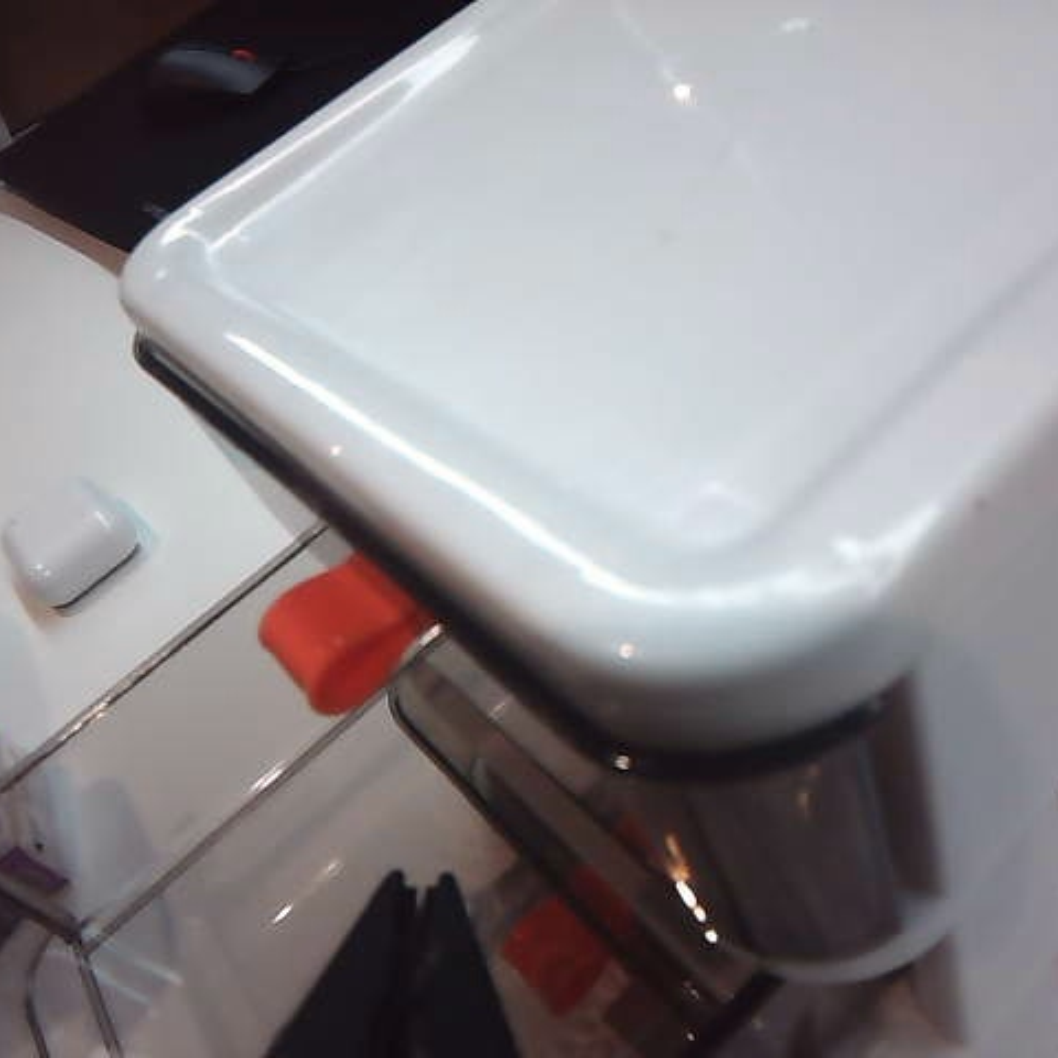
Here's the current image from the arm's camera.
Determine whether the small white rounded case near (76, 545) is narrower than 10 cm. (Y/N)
Y.

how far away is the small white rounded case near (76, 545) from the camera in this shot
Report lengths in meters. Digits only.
0.369

